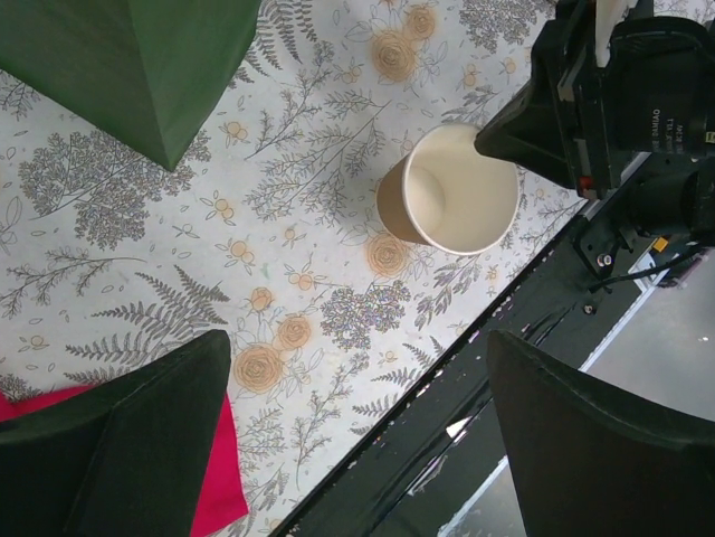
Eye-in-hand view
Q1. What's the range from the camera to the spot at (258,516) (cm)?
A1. Maybe 40.3 cm.

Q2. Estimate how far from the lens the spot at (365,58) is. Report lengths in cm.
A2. Approximately 41.1 cm.

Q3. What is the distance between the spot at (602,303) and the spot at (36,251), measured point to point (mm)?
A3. About 516 mm.

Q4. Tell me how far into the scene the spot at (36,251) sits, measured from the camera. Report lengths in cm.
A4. I'd estimate 34.3 cm.

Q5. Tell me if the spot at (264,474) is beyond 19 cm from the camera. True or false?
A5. true

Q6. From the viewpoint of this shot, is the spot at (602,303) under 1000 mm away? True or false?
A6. true

